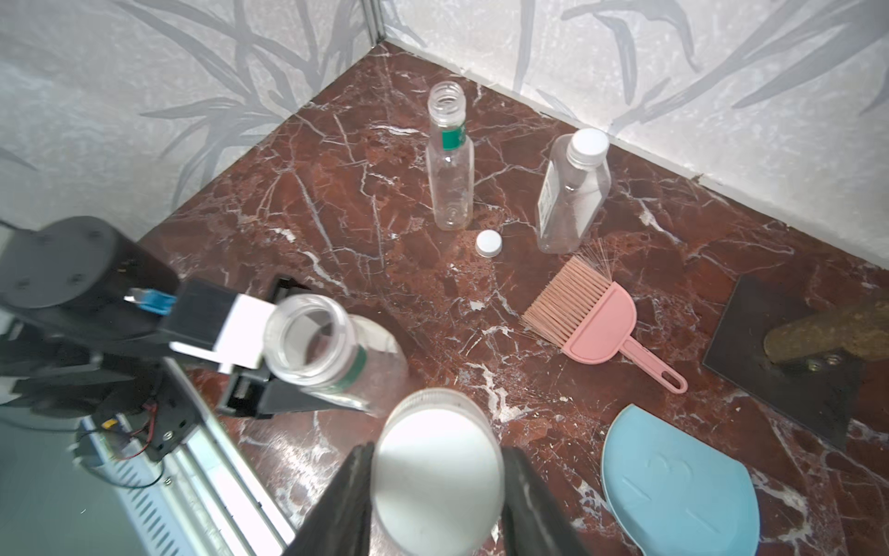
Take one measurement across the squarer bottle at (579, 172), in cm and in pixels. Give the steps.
Physical size ≈ 16.4 cm
Endpoints: (559, 254), (590, 128)
Size in pixels = √((590 − 559)² + (254 − 128)²) = 130 px
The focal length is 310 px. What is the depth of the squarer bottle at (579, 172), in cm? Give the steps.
Distance from the camera = focal length × physical size ÷ size in pixels = 310 × 16.4 ÷ 130 = 39.1 cm
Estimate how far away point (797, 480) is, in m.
0.338
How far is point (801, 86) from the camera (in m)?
0.386
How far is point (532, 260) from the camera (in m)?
0.471
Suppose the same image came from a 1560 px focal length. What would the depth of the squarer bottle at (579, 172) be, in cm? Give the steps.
Distance from the camera = focal length × physical size ÷ size in pixels = 1560 × 16.4 ÷ 130 = 196.8 cm
